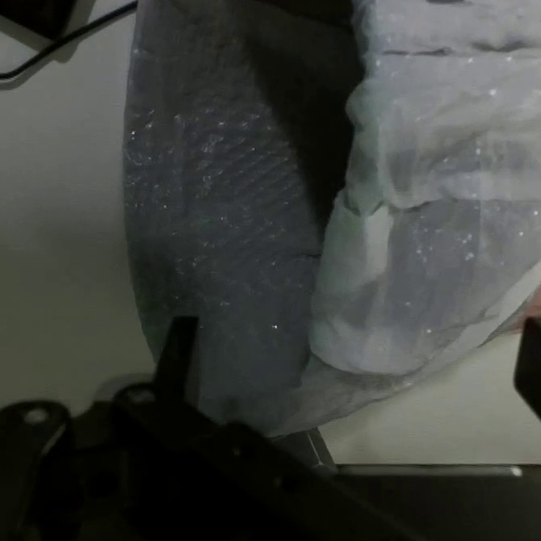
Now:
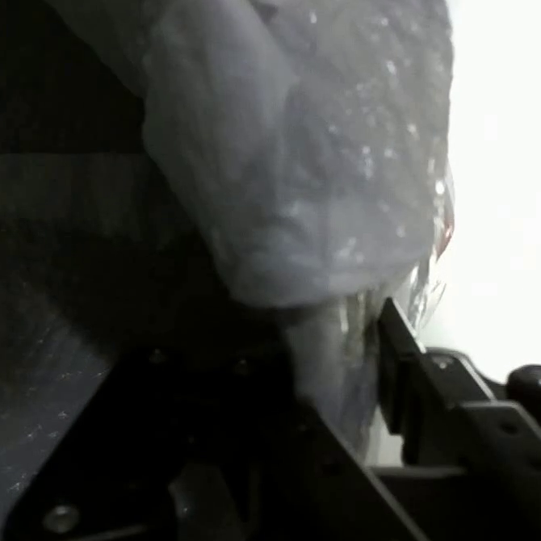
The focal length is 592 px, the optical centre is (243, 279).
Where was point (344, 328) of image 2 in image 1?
moved
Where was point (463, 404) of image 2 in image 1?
on the gripper
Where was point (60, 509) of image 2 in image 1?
on the gripper
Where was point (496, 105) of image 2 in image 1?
out of view
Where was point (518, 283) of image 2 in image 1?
out of view
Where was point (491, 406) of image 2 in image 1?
on the gripper
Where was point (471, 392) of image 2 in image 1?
on the gripper
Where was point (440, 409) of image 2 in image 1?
on the gripper
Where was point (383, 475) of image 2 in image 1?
on the gripper
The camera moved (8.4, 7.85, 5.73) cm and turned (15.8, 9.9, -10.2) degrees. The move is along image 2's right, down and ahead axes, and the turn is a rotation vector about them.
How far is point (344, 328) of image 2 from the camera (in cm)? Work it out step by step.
In image 1: it moved, so can't triangulate
Depth ≈ 12.7 cm
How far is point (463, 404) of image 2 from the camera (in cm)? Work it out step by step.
In image 1: it moves with the camera, so can't triangulate
Depth ≈ 10.6 cm
